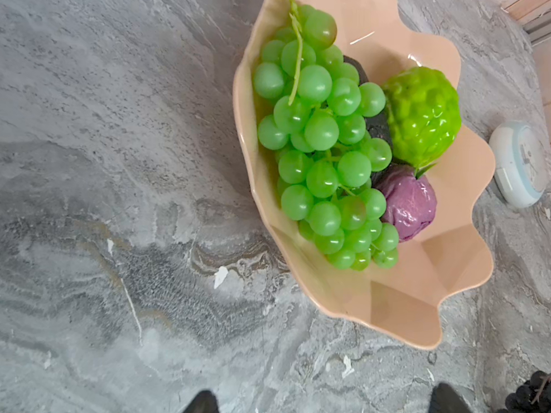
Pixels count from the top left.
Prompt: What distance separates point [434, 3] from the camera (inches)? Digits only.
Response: 16.9

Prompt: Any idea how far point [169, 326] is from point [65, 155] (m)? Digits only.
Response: 0.097

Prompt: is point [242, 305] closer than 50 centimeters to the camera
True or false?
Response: true

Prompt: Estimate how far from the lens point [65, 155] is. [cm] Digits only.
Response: 19.9

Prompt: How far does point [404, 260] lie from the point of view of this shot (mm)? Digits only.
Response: 282

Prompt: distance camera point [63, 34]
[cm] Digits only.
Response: 20.7

